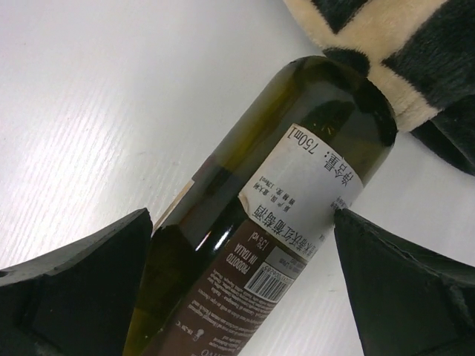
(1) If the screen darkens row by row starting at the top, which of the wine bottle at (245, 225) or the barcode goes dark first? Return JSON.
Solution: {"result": "the wine bottle"}
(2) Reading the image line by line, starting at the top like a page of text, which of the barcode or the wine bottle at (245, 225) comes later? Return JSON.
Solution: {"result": "the barcode"}
